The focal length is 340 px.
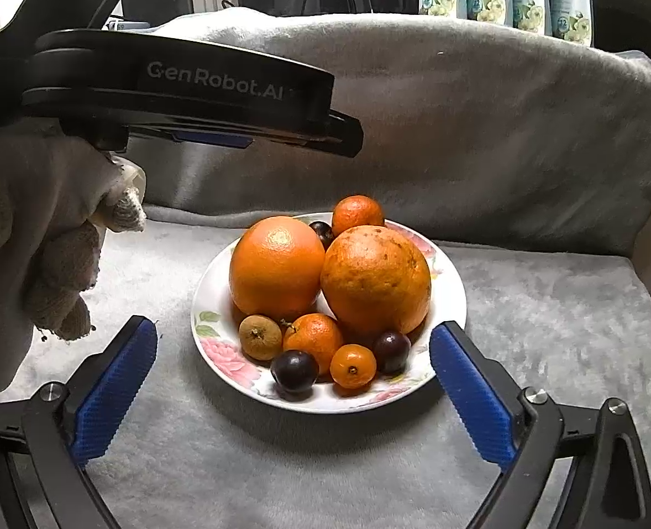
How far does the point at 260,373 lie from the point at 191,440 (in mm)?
58

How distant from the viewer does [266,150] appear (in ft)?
0.928

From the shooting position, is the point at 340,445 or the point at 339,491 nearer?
the point at 339,491

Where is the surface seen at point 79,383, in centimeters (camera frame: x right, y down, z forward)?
(-6.4, 3.4, 6.9)

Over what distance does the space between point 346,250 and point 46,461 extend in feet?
0.559

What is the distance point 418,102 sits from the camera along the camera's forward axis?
23.8 cm

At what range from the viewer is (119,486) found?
0.134m

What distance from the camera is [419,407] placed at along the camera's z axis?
181 millimetres

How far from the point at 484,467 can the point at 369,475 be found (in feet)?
0.206

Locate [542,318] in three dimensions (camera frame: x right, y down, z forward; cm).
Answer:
(16.6, 4.6, 22.0)

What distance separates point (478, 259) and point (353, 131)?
0.191 m

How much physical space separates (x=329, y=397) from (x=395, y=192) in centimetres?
19.3

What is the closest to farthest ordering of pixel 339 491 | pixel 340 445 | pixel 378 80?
1. pixel 339 491
2. pixel 340 445
3. pixel 378 80

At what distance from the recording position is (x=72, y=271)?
0.291 feet

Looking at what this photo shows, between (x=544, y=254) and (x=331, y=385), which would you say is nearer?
(x=331, y=385)

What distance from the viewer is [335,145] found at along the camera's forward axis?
0.454 feet

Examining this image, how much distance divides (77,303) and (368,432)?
15.5cm

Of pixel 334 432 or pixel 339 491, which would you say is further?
pixel 334 432

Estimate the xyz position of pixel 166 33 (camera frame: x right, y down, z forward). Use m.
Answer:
(-0.152, -0.223, 0.249)

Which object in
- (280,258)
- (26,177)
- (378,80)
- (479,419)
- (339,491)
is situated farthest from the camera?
(378,80)

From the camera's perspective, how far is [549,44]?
183 millimetres

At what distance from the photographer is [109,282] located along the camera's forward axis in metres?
0.270

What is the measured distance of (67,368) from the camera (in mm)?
194
